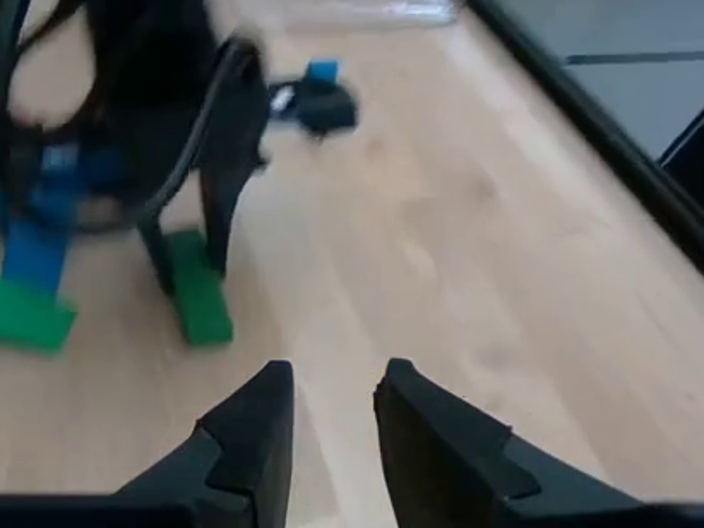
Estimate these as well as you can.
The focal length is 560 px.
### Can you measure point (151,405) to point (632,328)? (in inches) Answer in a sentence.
distance from point (151,405) to point (632,328) is roughly 11.4 inches

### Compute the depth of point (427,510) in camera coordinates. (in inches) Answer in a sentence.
Seen from the camera, point (427,510) lies at a depth of 3.1 inches.

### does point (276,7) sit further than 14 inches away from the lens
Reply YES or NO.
YES

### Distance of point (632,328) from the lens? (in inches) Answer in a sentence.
The estimated depth of point (632,328) from the camera is 14.3 inches.

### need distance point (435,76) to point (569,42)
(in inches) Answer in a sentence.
The estimated distance from point (569,42) to point (435,76) is 90.9 inches.

